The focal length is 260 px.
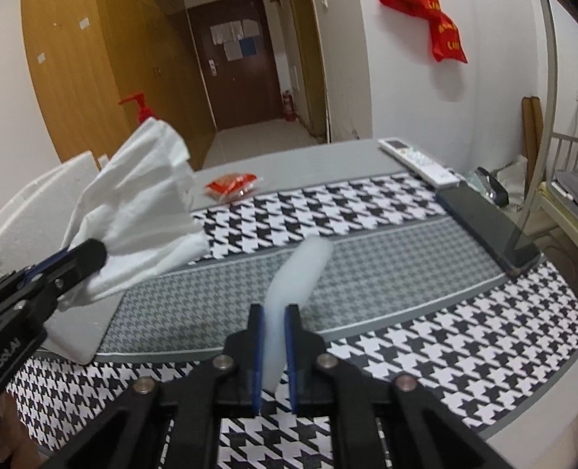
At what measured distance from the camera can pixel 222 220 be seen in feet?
1.141

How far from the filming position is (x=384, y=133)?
125.3 centimetres

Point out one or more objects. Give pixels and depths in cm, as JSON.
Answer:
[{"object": "dark phone", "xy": [488, 228], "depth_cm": 24.6}, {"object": "remote control", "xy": [417, 161], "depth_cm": 37.4}, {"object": "pale foam stick", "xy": [298, 270], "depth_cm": 13.5}]

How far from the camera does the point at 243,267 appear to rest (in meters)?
0.271

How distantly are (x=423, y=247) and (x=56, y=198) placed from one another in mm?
375

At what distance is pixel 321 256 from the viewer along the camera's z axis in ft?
0.478

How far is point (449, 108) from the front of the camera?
116.4 cm

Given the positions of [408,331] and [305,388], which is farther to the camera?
[408,331]

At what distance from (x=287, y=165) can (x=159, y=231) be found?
1.204 ft

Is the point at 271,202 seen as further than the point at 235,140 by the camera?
No

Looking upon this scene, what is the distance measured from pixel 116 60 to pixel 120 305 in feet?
4.750

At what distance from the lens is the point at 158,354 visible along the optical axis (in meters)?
0.196

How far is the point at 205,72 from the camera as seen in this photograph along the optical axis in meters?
2.999

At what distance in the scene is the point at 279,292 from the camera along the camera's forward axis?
0.418 feet

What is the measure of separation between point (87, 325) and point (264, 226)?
0.789 feet

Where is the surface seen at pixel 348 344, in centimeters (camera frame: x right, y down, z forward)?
(4.8, 8.7, 18.8)

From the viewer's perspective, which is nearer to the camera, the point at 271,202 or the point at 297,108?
the point at 271,202

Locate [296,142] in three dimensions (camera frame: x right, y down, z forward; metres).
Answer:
(0.092, -0.998, 2.685)
